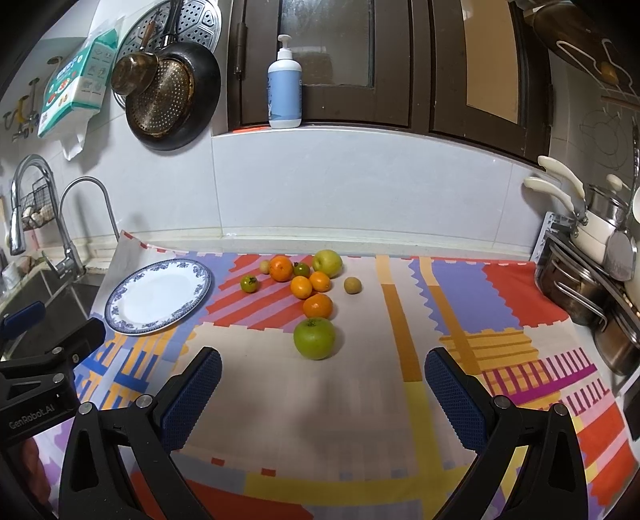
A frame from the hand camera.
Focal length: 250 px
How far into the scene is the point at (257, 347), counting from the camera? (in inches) 11.6 inches.
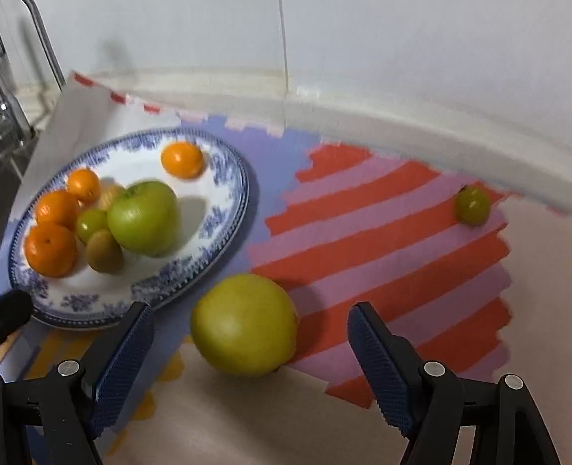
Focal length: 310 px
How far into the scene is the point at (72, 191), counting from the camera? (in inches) 8.6 inches.
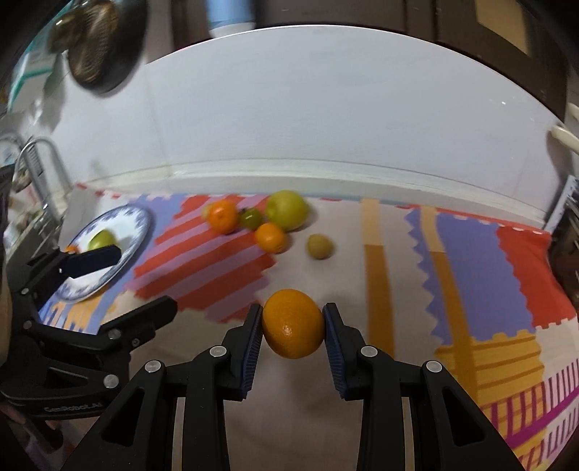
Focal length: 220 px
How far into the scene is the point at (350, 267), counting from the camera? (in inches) 8.9 inches.
